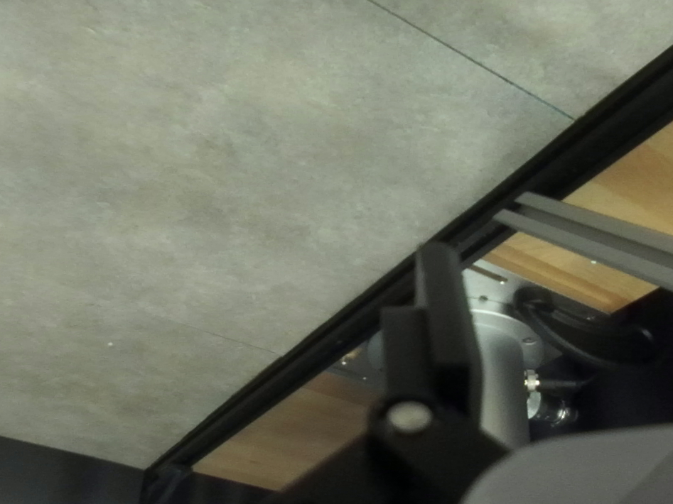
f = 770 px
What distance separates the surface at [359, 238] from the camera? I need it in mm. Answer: around 456mm
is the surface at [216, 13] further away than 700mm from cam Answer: no
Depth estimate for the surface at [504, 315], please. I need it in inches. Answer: around 20.3in
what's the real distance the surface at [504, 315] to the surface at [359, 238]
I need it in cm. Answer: around 12.9cm
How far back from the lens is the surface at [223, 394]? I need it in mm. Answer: around 655mm
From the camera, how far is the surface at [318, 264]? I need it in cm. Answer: around 48.1cm
